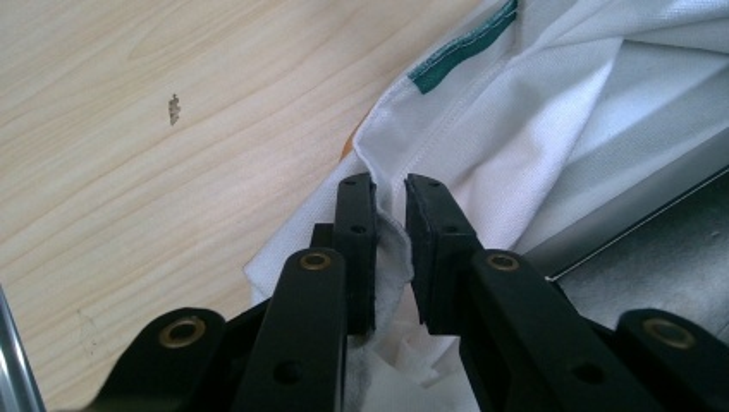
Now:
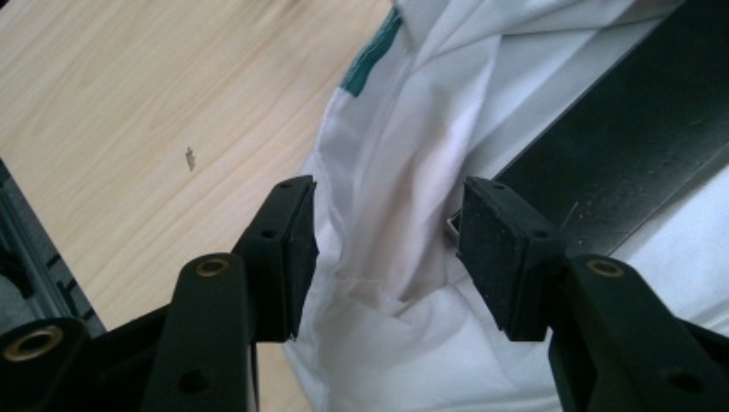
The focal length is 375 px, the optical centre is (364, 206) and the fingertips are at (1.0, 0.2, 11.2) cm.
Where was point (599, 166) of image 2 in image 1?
out of view
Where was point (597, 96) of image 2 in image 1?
out of view
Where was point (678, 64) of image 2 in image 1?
out of view
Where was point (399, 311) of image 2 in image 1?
[429, 381]
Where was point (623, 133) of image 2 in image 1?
out of view
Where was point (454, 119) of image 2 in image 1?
[547, 131]
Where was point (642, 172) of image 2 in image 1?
out of view
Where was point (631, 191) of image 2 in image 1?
out of view
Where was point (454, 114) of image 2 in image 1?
[546, 124]
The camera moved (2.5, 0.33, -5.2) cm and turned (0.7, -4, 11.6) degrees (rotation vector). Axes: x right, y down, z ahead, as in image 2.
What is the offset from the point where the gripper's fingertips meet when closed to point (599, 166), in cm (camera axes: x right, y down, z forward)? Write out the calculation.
In image 1: out of view, so can't triangulate
Depth ≈ 13.8 cm
Right of the camera = (x − centre x) × depth ÷ focal length = (599 − 364) × 13.8 ÷ 375 = 8.6 cm
Down from the camera = (y − centre y) × depth ÷ focal length = (166 − 206) × 13.8 ÷ 375 = -1.5 cm
Offset = (right, down, depth) − fingertips = (8.6, -1.5, 13.8) − (1.0, 0.2, 11.2) = (7.6, -1.7, 2.6) cm
Between the fingers? no
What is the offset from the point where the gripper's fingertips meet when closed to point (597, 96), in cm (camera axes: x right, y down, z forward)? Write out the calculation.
In image 1: out of view, so can't triangulate
Depth ≈ 14.2 cm
Right of the camera = (x − centre x) × depth ÷ focal length = (597 − 364) × 14.2 ÷ 375 = 8.8 cm
Down from the camera = (y − centre y) × depth ÷ focal length = (96 − 206) × 14.2 ÷ 375 = -4.2 cm
Offset = (right, down, depth) − fingertips = (8.8, -4.2, 14.2) − (1.0, 0.2, 11.2) = (7.8, -4.4, 3.0) cm
Between the fingers? no
